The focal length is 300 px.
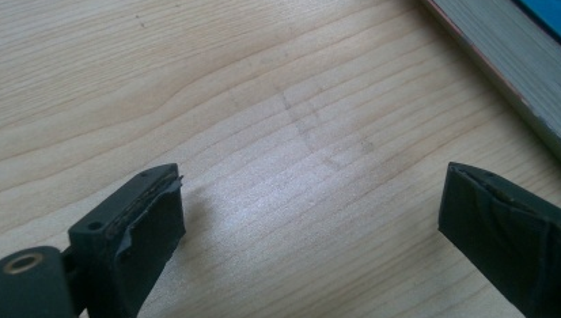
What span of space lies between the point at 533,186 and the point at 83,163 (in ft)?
0.575

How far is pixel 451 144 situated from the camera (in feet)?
0.393

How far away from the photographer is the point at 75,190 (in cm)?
11.0

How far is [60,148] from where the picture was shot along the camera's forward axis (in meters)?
0.115

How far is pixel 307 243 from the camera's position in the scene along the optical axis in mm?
106

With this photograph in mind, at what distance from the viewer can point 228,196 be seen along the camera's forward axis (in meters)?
0.111

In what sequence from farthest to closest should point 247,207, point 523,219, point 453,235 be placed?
point 247,207, point 453,235, point 523,219

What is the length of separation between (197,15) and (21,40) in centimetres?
7.9

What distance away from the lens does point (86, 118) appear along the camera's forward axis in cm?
11.9

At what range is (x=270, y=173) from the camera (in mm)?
114

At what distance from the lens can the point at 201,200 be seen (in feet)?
0.360

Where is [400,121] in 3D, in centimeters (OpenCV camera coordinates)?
(5.0, -1.6, 12.3)

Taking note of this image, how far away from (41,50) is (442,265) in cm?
18.6

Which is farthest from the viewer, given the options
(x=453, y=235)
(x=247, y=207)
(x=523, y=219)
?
(x=247, y=207)

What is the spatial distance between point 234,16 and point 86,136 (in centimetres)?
8.3

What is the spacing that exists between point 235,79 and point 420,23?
92 millimetres

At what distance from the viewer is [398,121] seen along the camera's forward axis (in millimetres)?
123

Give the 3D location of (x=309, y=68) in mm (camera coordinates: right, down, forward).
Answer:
(13, -40, 130)

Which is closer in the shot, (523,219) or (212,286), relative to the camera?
(523,219)

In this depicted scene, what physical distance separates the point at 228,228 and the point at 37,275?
6.0cm

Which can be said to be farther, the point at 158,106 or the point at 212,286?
the point at 158,106

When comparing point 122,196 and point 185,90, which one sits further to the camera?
point 185,90

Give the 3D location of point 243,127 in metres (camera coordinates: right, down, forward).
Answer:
(-0.015, -0.013, 0.120)
